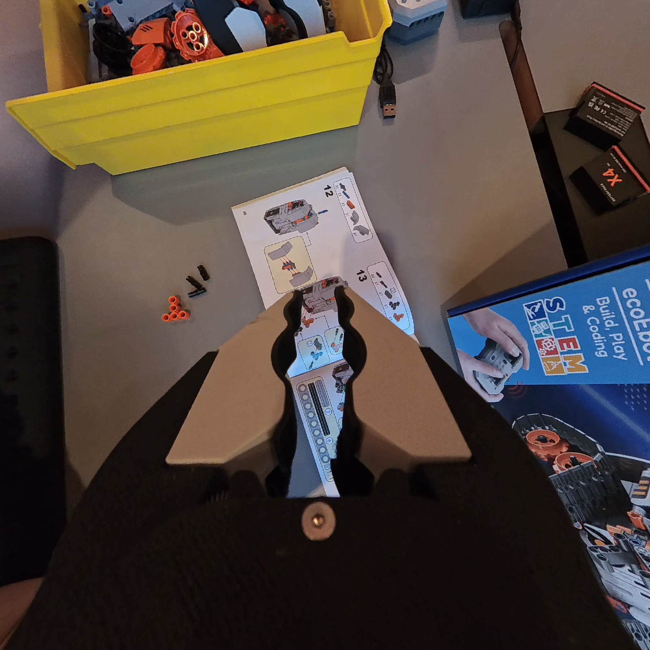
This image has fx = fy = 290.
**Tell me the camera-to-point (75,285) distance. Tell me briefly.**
28.8cm.

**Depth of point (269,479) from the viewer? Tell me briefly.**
The camera is 26.4cm from point (269,479).

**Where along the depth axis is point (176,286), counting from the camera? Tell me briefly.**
I'd say 28.7cm.

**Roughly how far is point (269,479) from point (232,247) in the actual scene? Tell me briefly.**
Estimated: 22.2cm.

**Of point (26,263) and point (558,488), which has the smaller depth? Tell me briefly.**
Closer: point (558,488)

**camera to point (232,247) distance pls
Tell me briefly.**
About 29.0cm from the camera.

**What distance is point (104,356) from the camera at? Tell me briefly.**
It's roughly 28.0cm from the lens.

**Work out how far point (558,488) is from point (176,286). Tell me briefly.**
Approximately 34.6cm.

